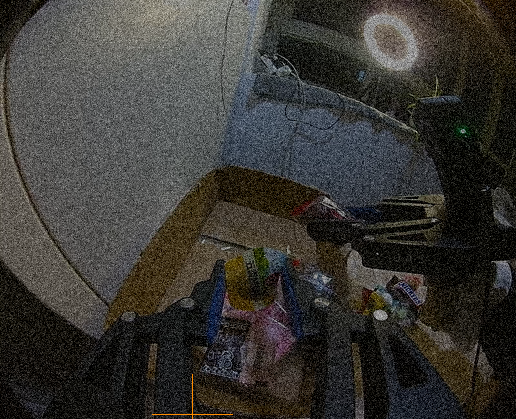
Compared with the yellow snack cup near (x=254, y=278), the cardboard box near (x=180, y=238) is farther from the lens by 9.6cm.
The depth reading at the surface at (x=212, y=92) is 32.9cm.
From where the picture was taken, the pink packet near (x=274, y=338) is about 12.2cm away.
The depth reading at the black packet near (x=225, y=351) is 11.0cm.
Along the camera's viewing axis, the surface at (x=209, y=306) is 7.6cm out.
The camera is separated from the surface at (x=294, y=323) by 7.3cm.
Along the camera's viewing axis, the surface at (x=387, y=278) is 24.3cm out.
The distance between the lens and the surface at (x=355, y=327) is 6.3cm.
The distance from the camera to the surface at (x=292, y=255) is 24.6cm.
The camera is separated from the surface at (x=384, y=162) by 61.9cm.
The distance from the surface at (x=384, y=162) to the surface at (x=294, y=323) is 76.1cm.
